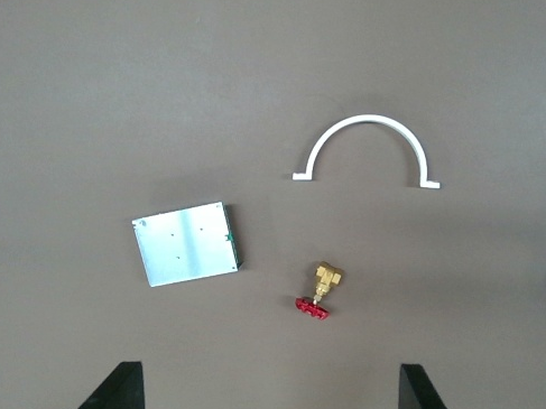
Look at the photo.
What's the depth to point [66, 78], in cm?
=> 63.3
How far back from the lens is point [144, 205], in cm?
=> 64.4
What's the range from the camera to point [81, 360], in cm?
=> 68.6
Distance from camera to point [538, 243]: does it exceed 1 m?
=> nope
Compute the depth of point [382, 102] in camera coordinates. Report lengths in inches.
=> 23.1
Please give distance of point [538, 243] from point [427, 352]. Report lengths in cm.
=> 22.3
